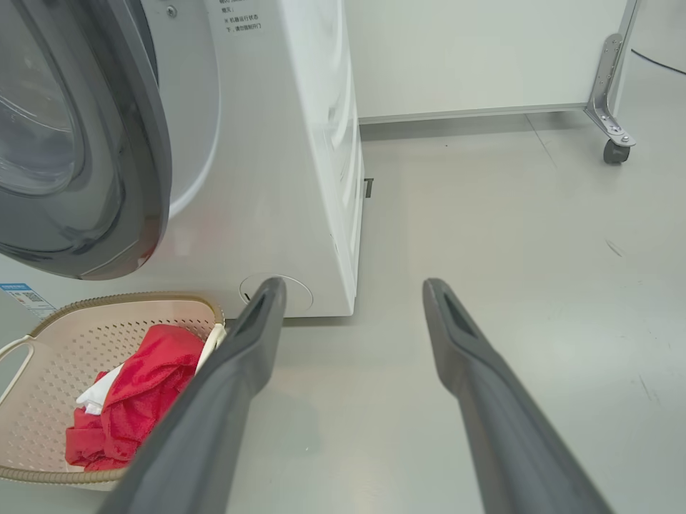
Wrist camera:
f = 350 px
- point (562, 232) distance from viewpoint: 668 mm
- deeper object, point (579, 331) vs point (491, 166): point (491, 166)
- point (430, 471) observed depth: 401 mm
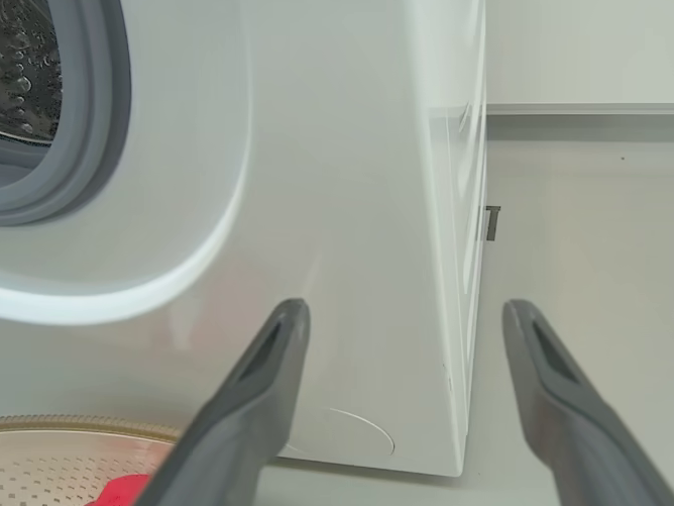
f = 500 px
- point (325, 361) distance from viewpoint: 335 mm
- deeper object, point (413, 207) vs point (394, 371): point (394, 371)
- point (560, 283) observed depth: 609 mm
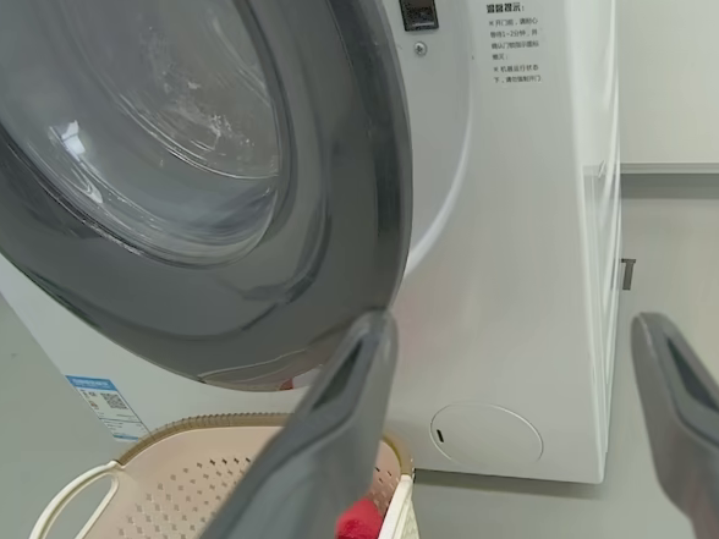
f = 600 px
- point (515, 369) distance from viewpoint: 485 mm
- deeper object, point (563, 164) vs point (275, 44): point (563, 164)
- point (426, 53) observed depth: 383 mm
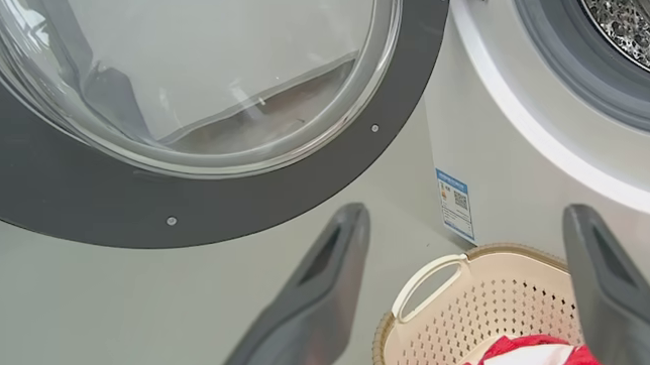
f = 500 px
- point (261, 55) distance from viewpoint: 382 mm
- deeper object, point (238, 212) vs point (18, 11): point (238, 212)
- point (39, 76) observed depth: 355 mm
